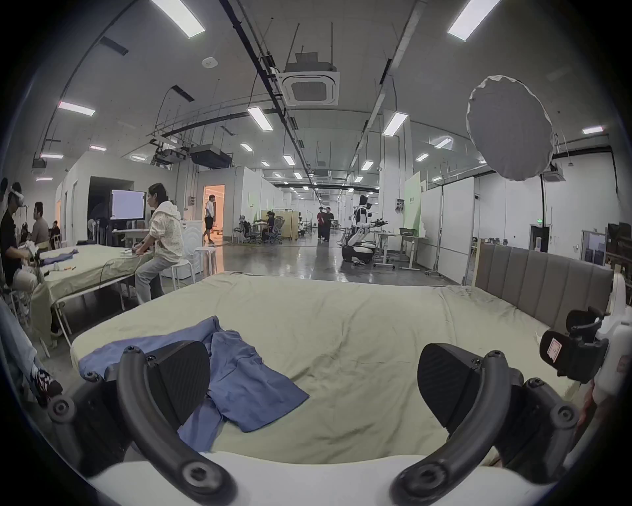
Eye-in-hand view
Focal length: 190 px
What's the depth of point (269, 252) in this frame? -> approximately 5.24 meters
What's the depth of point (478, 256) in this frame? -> approximately 1.09 meters
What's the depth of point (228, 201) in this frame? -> approximately 6.84 meters
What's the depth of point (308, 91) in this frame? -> approximately 2.50 meters
